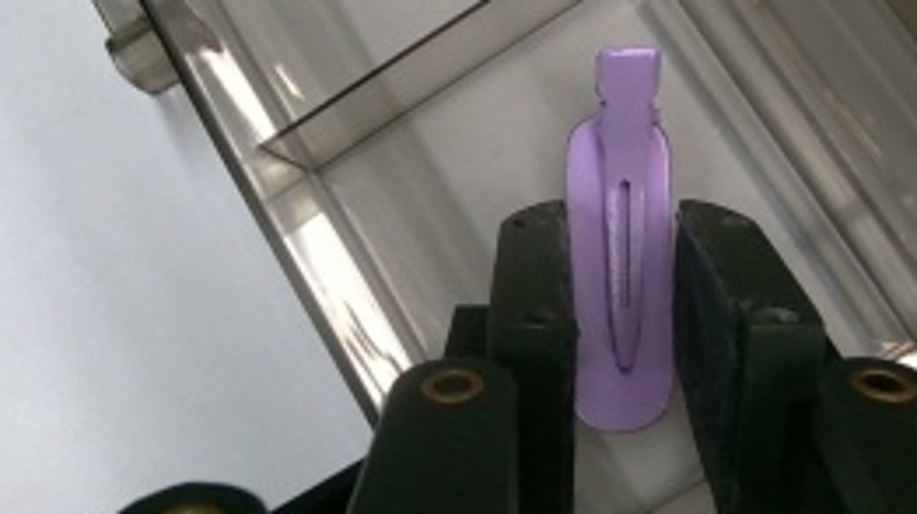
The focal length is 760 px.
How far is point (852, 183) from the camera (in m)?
0.115
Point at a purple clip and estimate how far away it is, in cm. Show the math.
Pixel: (617, 145)
Edges: (572, 239), (670, 239)
Span in the image = 670 - 572 = 98 px
Actual span ~ 1.2 cm
Depth = focal length * actual span / span in the image = 760 * 1.2 / 98 = 9.3 cm
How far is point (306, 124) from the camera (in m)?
0.122
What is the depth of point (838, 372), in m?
0.072
